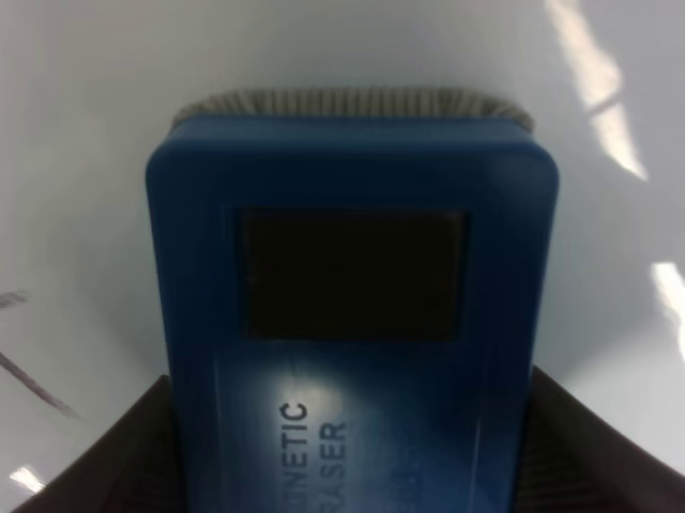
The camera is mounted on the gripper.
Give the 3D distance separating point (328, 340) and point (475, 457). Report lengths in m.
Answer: Roughly 0.032 m.
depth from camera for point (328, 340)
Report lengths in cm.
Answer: 9.6 cm, roughly.
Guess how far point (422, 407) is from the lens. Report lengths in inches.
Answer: 3.9 in, roughly.
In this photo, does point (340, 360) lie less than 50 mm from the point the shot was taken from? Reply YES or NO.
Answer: NO.
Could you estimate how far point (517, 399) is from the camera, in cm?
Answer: Depth: 9.9 cm.
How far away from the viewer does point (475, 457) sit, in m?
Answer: 0.104 m from the camera.
